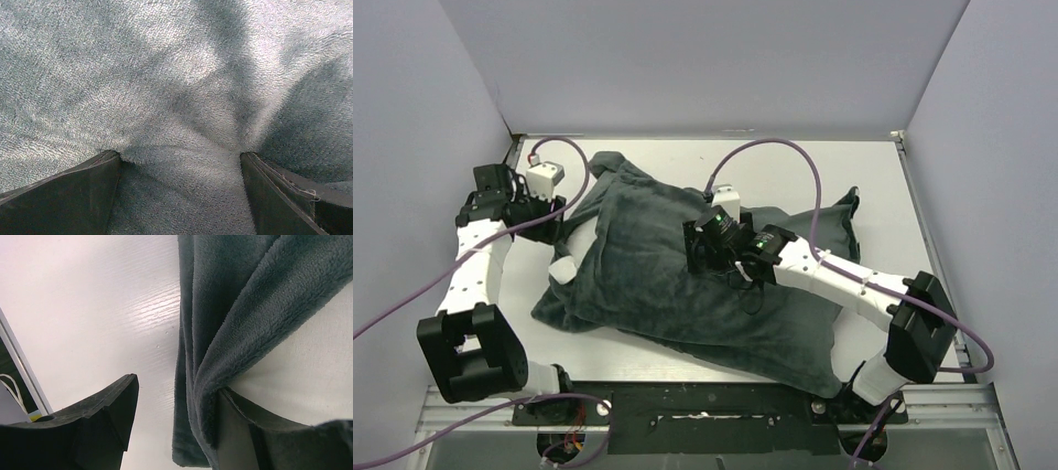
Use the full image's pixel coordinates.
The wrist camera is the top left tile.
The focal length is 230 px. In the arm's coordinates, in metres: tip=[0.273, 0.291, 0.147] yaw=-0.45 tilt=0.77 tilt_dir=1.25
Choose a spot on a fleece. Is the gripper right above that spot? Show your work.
Fleece: pixel (181, 106)
Spot straight below the gripper: (182, 162)
Gap right in the picture ≈ 0.000 m
Gap up in the picture ≈ 0.036 m
Picture right, in the arm's axes = (cos(yaw), sin(yaw)) = (cos(-0.45), sin(-0.45)) = (0.900, -0.435)
Picture up, in the arm's axes = (-sin(yaw), cos(yaw)) = (0.435, 0.900)
Move = gap right × picture right + gap up × picture up = 0.000 × (0.900, -0.435) + 0.036 × (0.435, 0.900) = (0.016, 0.032) m
Target = tip + move = (0.273, 0.291) + (0.016, 0.032) = (0.289, 0.323) m
Distance to move = √(0.016² + 0.032²) = 0.036 m
Lined up (within 0.02 m)? 0.036 ≥ 0.02, so no
